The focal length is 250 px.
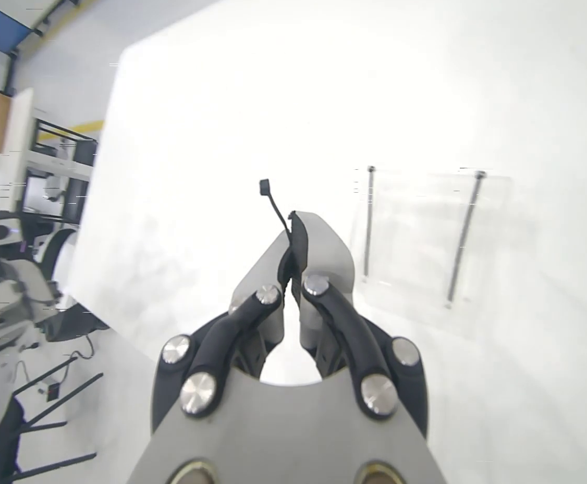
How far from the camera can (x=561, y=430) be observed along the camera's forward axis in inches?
5.87

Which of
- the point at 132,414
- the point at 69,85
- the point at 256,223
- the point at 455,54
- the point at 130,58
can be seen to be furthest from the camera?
the point at 69,85

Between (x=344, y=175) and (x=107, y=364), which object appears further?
(x=107, y=364)

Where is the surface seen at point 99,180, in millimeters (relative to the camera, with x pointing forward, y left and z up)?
(519, 428, 140)

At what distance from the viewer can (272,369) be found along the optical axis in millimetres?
260

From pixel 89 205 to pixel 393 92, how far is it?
64.0cm

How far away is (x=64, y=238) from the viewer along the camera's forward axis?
1420 mm

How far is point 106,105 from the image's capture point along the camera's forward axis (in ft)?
6.088

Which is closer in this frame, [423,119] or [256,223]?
[423,119]

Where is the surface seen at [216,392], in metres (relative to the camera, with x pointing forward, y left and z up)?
(0.056, 0.018, -0.035)

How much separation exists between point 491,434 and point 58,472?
3425 millimetres

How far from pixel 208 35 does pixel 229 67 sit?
92 millimetres

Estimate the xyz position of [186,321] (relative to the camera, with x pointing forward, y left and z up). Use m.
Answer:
(0.338, 0.148, -0.111)

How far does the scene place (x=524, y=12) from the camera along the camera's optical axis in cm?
17.3

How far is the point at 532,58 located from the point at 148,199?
504 mm

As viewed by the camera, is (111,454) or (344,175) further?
(111,454)

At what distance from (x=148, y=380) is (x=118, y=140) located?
5.179ft

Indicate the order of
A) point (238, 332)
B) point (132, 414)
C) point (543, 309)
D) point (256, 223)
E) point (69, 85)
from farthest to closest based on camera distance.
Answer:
point (69, 85)
point (132, 414)
point (256, 223)
point (543, 309)
point (238, 332)

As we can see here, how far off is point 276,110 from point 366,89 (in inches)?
4.38

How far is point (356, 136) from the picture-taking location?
0.772 ft

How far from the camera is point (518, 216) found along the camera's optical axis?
170mm

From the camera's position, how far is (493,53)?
0.597 feet

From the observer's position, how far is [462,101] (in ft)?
0.629
